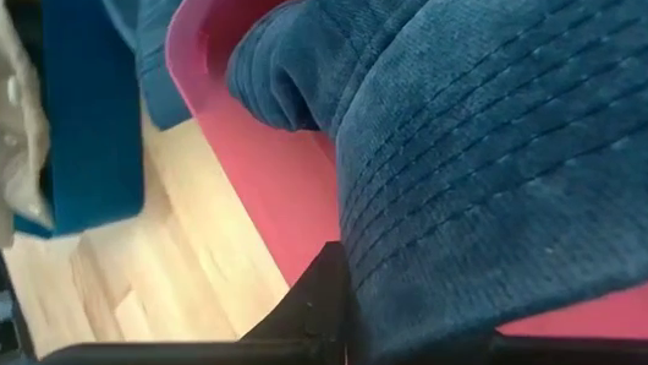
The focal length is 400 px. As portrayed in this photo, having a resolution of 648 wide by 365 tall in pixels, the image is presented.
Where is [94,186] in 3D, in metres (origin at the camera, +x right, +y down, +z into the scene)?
(-0.160, 0.003, 0.270)

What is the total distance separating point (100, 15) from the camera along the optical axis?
27.3cm

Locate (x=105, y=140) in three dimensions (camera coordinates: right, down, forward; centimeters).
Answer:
(-15.6, -3.0, 27.7)

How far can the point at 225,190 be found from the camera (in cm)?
26.0

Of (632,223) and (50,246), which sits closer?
(632,223)

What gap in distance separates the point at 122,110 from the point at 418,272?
29.0cm

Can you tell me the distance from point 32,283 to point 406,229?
52.8cm

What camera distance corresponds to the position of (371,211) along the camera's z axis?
0.074 meters

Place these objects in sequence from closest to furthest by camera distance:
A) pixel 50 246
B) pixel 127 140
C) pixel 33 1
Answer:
pixel 33 1, pixel 127 140, pixel 50 246

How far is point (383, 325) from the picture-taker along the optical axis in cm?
6.7

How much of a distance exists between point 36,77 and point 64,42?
0.034 m

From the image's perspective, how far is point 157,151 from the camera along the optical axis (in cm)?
29.8

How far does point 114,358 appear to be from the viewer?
0.034m

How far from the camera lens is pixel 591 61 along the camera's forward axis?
54 millimetres

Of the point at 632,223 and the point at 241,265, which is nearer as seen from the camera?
the point at 632,223

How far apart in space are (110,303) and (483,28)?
0.383m

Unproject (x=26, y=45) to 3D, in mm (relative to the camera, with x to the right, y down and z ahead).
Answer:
(-185, -85, 240)

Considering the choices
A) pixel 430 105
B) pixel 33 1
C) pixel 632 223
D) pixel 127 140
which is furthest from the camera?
pixel 127 140

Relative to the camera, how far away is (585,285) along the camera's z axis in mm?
47

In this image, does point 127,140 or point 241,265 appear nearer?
point 241,265

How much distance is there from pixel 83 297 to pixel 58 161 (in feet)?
0.635

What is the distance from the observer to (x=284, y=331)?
0.194ft
